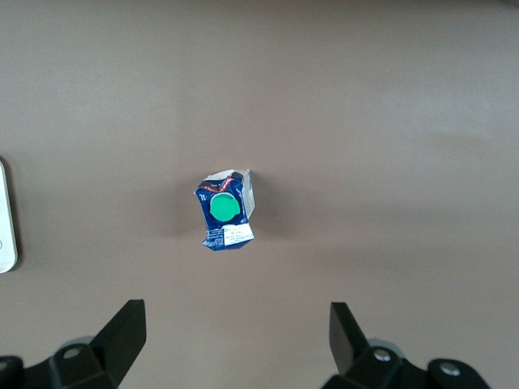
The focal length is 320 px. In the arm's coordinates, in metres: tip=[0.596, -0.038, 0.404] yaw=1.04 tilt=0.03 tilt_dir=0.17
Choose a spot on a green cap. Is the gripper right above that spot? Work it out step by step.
Green cap: at (224, 206)
Going straight down, the gripper lands at: (246, 222)
Gap right in the picture ≈ -0.026 m
Gap up in the picture ≈ 0.019 m
Picture right, in the arm's axes = (cos(yaw), sin(yaw)) = (cos(1.04), sin(1.04)) = (0.506, 0.862)
Picture up, in the arm's axes = (-sin(yaw), cos(yaw)) = (-0.862, 0.506)
Move = gap right · picture right + gap up · picture up = -0.026 · (0.506, 0.862) + 0.019 · (-0.862, 0.506) = (-0.030, -0.013) m
New position = tip + move = (0.596, -0.038) + (-0.030, -0.013) = (0.566, -0.051) m
Length of the move = √((-0.030)² + (-0.013)²) = 0.033 m
Lined up (within 0.02 m)? 0.033 ≥ 0.02, so no
